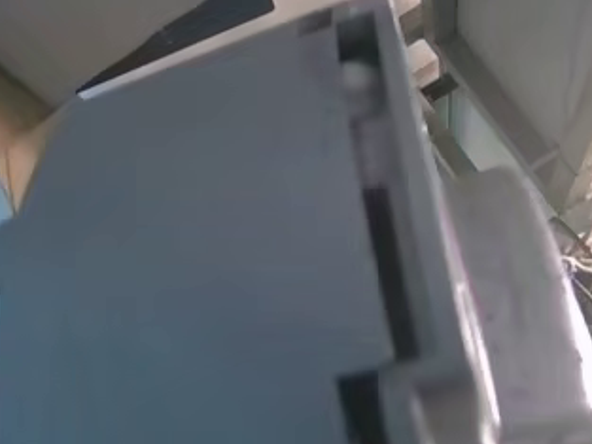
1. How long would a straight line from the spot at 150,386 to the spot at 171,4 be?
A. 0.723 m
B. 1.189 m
A
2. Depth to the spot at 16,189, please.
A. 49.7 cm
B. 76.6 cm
A
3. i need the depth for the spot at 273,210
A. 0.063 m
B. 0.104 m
A
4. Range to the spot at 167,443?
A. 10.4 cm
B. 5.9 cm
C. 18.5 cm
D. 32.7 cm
B
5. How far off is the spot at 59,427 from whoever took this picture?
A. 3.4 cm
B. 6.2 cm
B
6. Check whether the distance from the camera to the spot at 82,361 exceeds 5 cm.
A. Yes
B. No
A
